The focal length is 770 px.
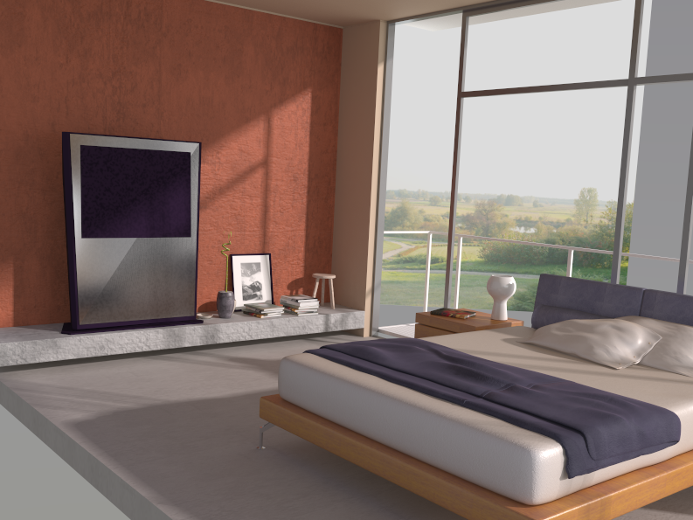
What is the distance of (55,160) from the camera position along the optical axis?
6331mm

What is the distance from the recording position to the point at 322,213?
26.7 feet

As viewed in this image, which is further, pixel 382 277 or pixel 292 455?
pixel 382 277

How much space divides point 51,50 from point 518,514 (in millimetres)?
5150

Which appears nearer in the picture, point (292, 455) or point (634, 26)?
point (292, 455)

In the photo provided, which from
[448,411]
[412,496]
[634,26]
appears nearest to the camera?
[448,411]

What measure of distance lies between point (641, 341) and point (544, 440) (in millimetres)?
1825

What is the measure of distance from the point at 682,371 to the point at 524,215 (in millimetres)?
20686

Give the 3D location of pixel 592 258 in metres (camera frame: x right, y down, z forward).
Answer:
(7.85, -0.05, 24.84)

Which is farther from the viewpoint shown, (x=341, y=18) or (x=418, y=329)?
(x=341, y=18)

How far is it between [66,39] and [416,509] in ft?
15.5

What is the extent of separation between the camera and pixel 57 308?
647 cm

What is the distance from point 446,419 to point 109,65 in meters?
4.59

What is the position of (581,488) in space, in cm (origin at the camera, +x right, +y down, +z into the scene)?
(100, 98, 331)

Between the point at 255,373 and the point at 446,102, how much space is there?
19.4 meters

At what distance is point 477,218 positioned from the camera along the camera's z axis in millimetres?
24710

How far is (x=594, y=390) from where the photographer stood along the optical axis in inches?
155

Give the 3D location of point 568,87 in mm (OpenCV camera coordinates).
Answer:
(1745, -1354, 6138)

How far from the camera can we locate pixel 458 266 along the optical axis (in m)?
8.06

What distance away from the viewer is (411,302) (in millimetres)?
25000

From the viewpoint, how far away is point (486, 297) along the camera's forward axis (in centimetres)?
2498

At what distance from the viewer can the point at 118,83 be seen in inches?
260

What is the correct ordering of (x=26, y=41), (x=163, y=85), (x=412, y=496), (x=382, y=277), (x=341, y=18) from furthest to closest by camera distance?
(x=382, y=277) → (x=341, y=18) → (x=163, y=85) → (x=26, y=41) → (x=412, y=496)
